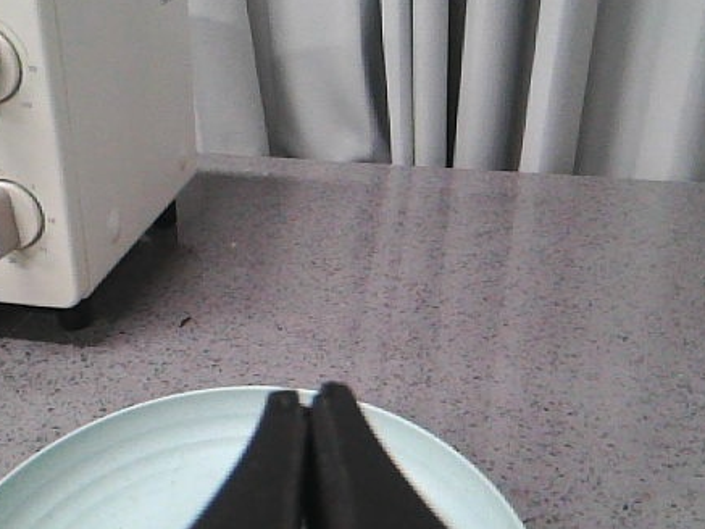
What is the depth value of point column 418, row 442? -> Approximately 0.325 metres.
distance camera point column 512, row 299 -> Approximately 0.486 metres.
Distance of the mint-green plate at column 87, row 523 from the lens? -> Approximately 0.301 metres.
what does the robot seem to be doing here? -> the gripper is over a pale green dish, maybe to pick it up or put something on it, but it's hard to be sure from this one photo.
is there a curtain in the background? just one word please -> yes
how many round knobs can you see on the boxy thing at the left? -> there are two knobs in view.
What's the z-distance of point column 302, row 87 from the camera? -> Approximately 0.724 metres.
